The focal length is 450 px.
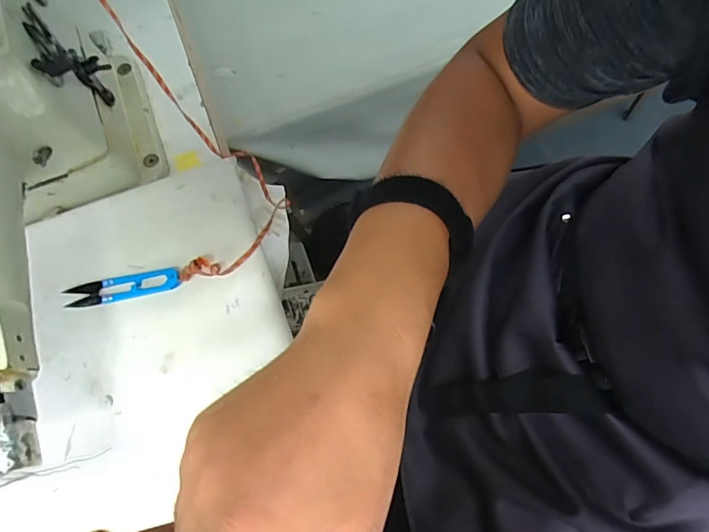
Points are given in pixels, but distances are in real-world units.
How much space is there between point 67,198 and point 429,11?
0.86 m

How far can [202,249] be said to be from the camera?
43.6 cm

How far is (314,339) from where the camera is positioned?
0.20m

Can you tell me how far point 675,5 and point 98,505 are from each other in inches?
19.84

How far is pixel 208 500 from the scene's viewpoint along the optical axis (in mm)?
167

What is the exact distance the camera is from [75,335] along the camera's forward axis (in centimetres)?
42.0

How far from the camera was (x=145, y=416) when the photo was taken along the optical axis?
394 mm

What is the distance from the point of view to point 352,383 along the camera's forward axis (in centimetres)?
18.4

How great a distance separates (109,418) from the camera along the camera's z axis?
0.40 m

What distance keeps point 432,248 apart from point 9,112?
0.32 metres

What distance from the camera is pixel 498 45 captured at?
0.968 ft

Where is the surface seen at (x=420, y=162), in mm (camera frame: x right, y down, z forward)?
(40, -61, 261)

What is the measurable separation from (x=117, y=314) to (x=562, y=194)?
43.8cm

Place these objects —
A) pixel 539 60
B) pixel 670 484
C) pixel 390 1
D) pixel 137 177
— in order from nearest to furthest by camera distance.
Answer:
1. pixel 539 60
2. pixel 670 484
3. pixel 137 177
4. pixel 390 1

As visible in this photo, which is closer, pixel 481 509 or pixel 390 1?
pixel 481 509

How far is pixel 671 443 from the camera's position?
356 millimetres

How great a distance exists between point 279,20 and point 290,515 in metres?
0.89

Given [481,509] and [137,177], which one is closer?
[481,509]

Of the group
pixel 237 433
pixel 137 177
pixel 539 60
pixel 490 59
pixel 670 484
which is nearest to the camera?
pixel 237 433

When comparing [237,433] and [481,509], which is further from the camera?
[481,509]

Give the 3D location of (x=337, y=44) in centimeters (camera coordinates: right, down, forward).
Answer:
(-2.8, -45.6, 93.3)

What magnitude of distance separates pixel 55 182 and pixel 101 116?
0.235ft

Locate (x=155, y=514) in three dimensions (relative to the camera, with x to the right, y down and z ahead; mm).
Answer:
(-144, 184, 356)
